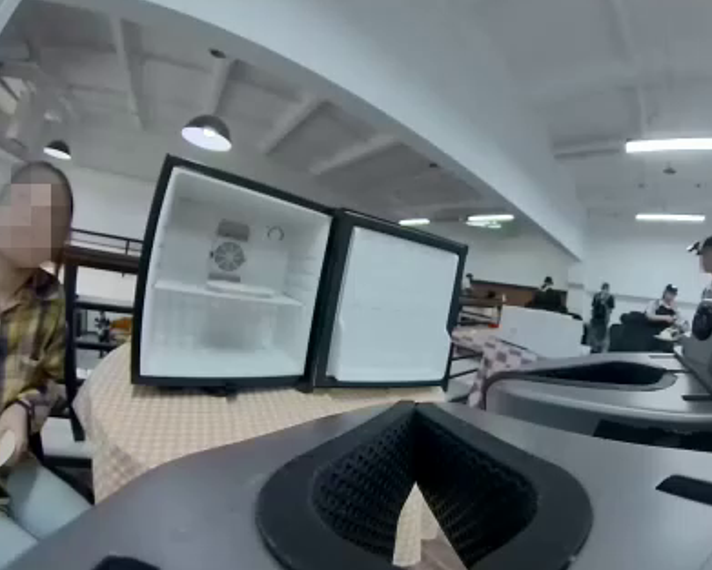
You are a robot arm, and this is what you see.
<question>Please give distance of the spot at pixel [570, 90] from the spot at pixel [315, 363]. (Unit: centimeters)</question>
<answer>approx. 384.9 cm</answer>
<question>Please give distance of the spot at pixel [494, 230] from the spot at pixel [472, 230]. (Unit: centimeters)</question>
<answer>approx. 46.8 cm</answer>
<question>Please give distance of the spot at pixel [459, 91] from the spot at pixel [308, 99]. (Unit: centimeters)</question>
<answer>approx. 195.1 cm</answer>
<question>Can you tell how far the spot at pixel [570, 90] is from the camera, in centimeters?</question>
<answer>approx. 215.8 cm</answer>
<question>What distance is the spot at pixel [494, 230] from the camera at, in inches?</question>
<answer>approx. 201.0 in</answer>
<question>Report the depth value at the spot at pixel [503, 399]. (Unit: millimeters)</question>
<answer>approx. 109 mm</answer>
